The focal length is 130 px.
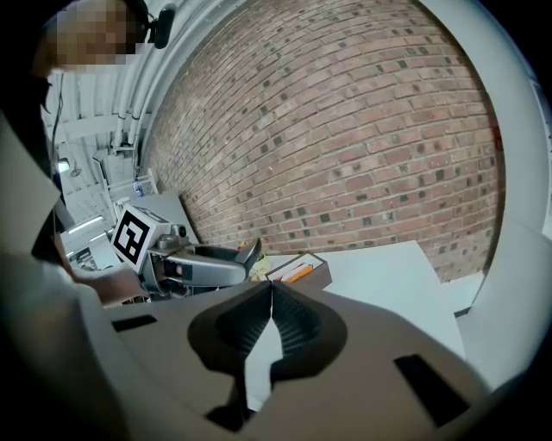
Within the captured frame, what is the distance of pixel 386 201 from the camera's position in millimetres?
432

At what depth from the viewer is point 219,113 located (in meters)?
0.62

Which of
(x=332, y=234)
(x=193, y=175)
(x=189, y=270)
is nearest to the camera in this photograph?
(x=189, y=270)

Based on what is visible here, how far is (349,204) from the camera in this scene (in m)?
0.51

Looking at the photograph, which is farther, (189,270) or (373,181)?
(373,181)

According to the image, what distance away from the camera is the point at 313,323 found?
0.184 feet

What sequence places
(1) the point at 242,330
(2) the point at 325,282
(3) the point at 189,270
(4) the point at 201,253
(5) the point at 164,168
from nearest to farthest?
(1) the point at 242,330 → (3) the point at 189,270 → (4) the point at 201,253 → (2) the point at 325,282 → (5) the point at 164,168

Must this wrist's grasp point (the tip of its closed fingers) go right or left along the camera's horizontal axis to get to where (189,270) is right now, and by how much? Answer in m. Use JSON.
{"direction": "left", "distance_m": 0.090}

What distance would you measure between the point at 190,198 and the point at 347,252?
4.144 ft

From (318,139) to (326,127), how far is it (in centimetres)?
5.6

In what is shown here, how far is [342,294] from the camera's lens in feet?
1.16

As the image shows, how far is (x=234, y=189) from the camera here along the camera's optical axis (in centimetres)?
77.6

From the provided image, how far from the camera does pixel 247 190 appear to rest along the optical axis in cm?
72.8

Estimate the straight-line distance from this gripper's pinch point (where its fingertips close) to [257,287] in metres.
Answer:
0.01

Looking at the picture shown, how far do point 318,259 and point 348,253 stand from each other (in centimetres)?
19.6

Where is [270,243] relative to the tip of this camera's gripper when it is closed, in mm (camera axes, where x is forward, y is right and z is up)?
(687, -22, -105)

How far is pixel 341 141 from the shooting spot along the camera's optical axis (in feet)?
1.43

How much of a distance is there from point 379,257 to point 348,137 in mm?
484

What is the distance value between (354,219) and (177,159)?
1432mm

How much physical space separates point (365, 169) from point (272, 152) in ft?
1.34

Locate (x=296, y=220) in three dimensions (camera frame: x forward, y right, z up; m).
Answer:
(0.657, 0.108, -0.016)

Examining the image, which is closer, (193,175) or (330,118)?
(330,118)

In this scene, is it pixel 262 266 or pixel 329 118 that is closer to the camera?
pixel 329 118

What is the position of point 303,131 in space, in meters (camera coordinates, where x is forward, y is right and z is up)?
(0.487, 0.119, 0.367)

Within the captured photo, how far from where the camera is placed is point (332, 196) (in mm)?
534

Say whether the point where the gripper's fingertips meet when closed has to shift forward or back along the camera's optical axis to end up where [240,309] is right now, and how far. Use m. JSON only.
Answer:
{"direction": "back", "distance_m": 0.040}

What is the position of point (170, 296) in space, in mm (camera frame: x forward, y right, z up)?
(136, -146, -110)
